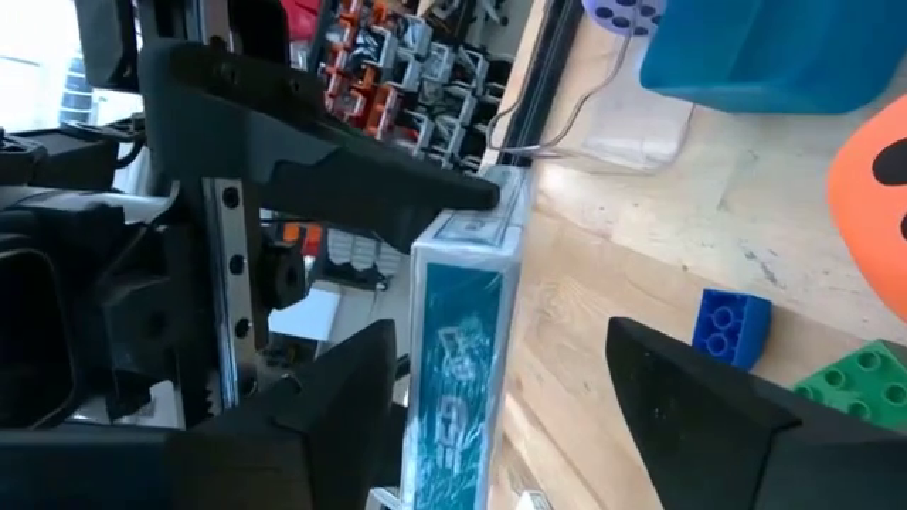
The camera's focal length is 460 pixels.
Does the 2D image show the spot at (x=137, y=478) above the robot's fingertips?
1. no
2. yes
1
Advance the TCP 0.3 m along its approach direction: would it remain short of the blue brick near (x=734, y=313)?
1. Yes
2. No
2
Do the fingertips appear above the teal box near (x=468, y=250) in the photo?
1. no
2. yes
1
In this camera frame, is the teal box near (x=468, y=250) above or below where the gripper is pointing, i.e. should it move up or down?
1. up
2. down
1
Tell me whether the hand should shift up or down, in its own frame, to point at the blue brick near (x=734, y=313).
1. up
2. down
2
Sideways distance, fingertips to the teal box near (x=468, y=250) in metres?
left by 0.008 m
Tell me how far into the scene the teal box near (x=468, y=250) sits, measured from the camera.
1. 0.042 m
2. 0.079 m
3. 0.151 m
2
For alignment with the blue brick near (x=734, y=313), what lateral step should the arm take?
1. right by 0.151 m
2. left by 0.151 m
1
